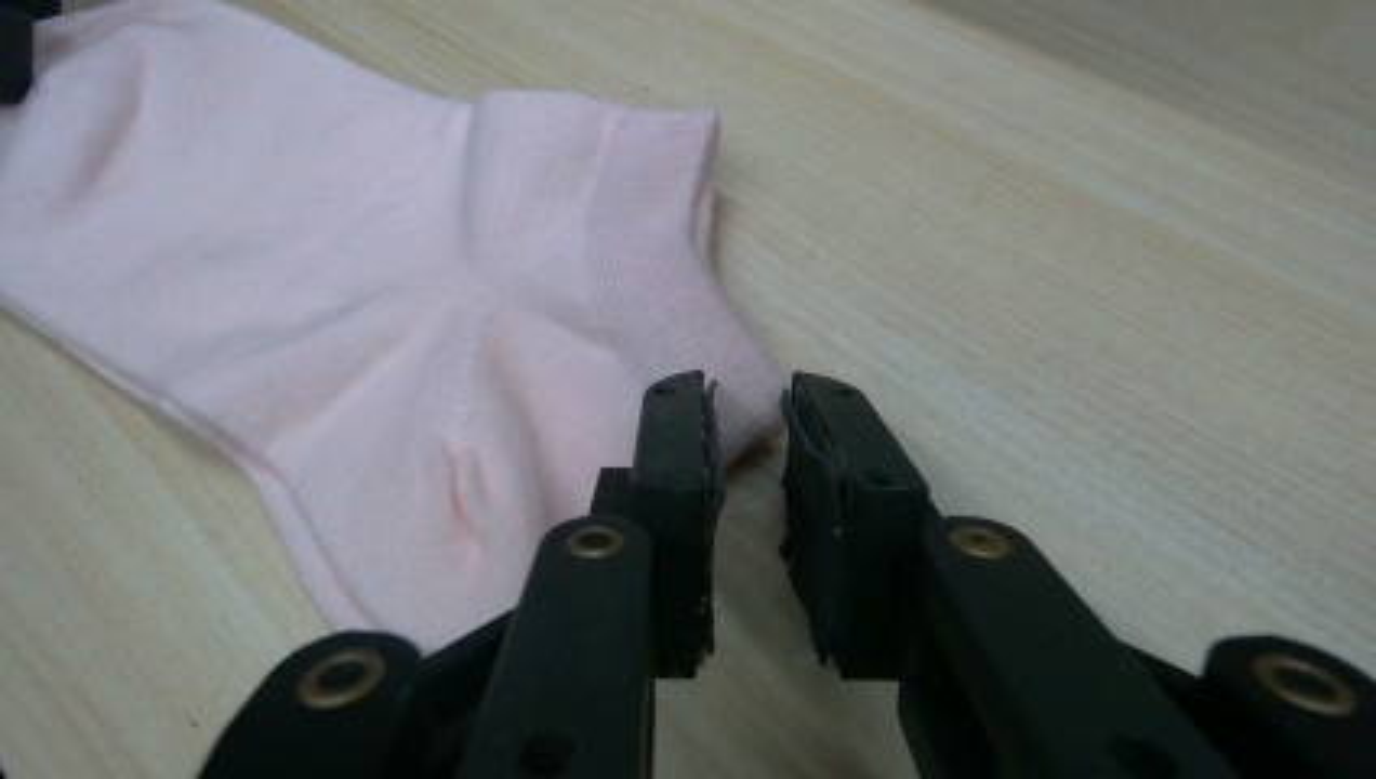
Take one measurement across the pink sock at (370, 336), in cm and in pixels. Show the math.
Real size ~ 9.9 cm
Edges: (312, 595), (425, 94)
Size in the image = sqrt((425 - 312)**2 + (595 - 94)**2) = 514 px
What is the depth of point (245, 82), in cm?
15.6
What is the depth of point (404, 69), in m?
0.163
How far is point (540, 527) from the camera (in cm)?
9.4
